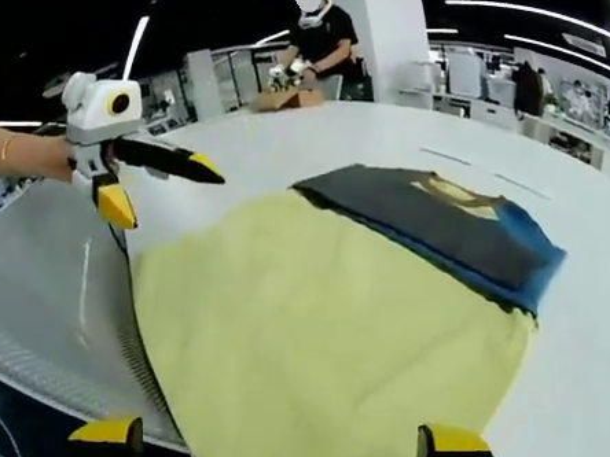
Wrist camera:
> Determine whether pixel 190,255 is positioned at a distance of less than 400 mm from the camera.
Yes.
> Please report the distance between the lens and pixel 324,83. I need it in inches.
~62.7 in.
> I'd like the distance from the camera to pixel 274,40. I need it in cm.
~514.8 cm.
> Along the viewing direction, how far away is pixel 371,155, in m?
~0.532 m.
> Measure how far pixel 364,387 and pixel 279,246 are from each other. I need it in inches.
~6.7 in.
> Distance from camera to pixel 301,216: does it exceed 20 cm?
Yes.
